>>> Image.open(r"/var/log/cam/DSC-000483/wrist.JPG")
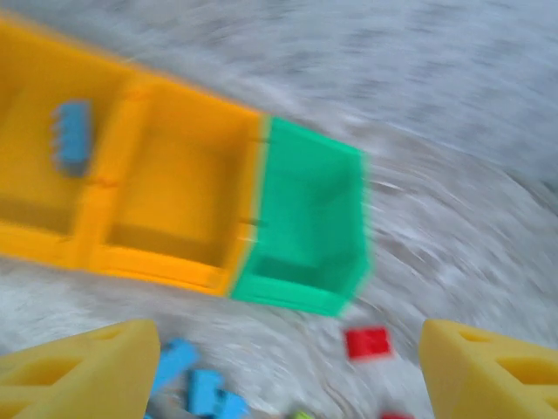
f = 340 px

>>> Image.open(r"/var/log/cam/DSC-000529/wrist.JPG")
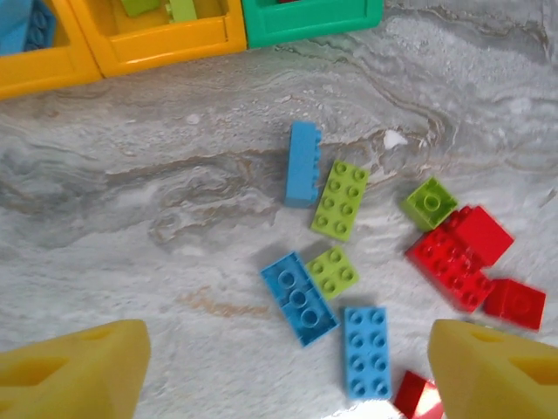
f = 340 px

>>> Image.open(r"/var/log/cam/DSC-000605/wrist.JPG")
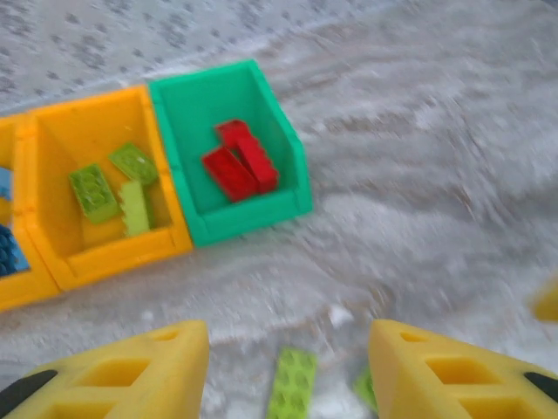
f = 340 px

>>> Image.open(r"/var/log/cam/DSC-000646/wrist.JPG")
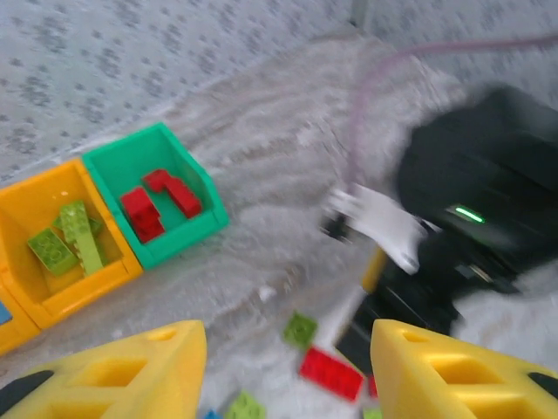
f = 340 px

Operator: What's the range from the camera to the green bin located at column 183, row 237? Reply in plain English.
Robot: The green bin located at column 183, row 237 lies at roughly 42.8 cm from the camera.
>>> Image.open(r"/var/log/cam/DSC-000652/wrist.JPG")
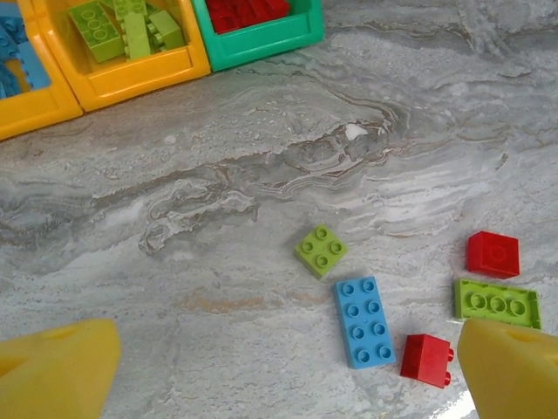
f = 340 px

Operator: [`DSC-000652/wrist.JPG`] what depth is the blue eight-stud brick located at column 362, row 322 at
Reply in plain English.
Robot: The z-distance from the camera to the blue eight-stud brick located at column 362, row 322 is 25.5 cm.
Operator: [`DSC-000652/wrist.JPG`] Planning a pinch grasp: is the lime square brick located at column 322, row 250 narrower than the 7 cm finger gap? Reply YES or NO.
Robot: YES
